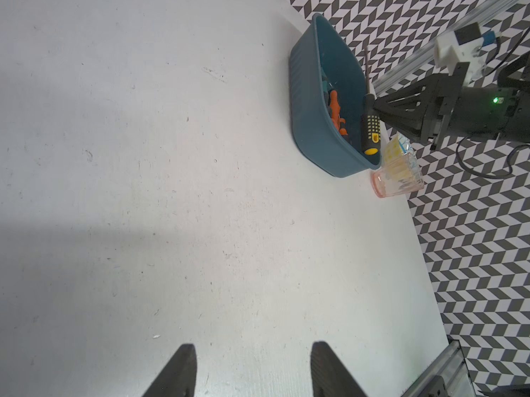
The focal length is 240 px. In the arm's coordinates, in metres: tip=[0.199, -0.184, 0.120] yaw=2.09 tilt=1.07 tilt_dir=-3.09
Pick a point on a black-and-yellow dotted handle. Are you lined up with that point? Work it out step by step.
Black-and-yellow dotted handle: pixel (370, 133)
Spot straight below the gripper: (144, 335)
Gap right in the image ≈ 0.292 m
Gap up in the image ≈ 0.271 m
Image right, in the arm's axes = (cos(yaw), sin(yaw)) = (cos(2.09), sin(2.09)) = (-0.496, 0.868)
Image up, in the arm's axes = (-sin(yaw), cos(yaw)) = (-0.868, -0.496)
Move = gap right · image right + gap up · image up = 0.292 · (-0.496, 0.868) + 0.271 · (-0.868, -0.496) = (-0.380, 0.119) m
Target = tip + move = (0.199, -0.184) + (-0.380, 0.119) = (-0.181, -0.065) m
Distance to move = √((-0.380)² + 0.119²) = 0.398 m
Lined up (within 0.02 m)? 0.398 ≥ 0.02, so no
